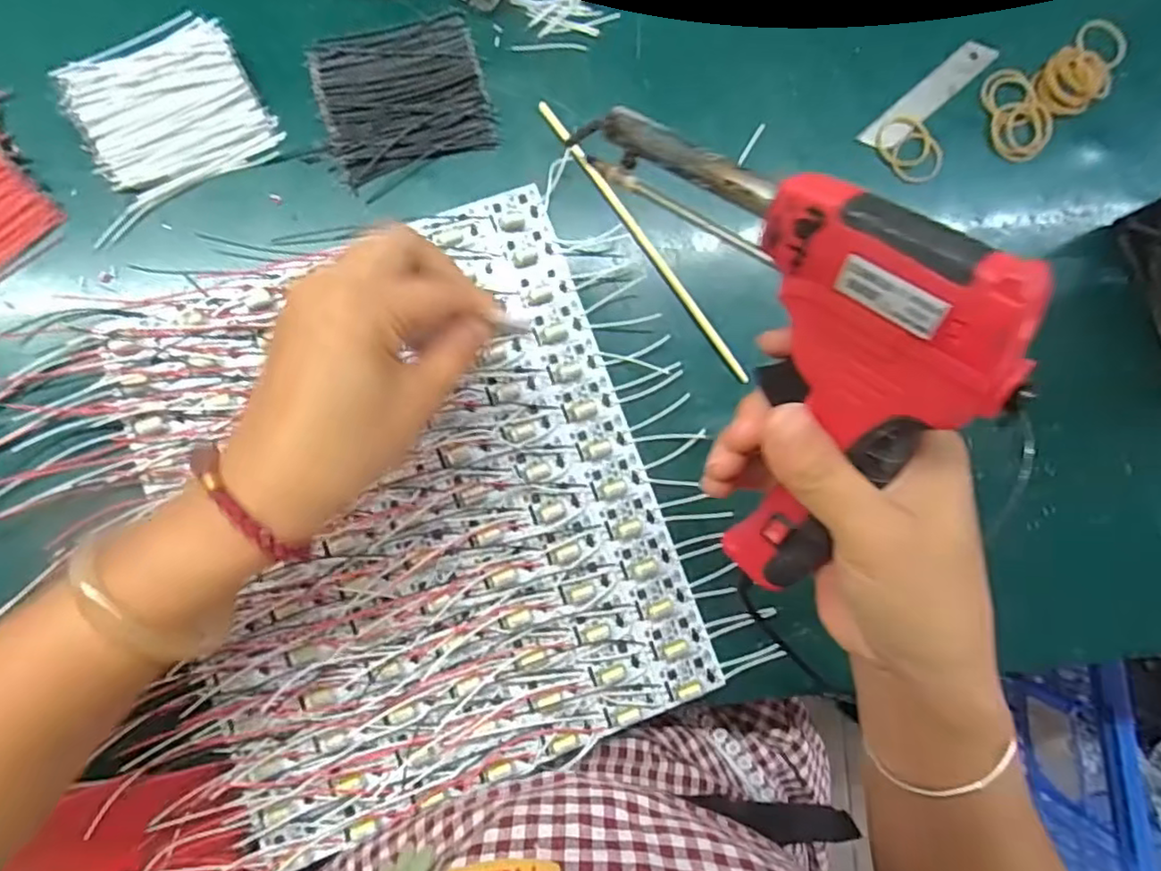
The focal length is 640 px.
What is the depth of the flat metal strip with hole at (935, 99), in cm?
37.6
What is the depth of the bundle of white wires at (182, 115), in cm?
33.5
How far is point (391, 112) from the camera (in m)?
0.343
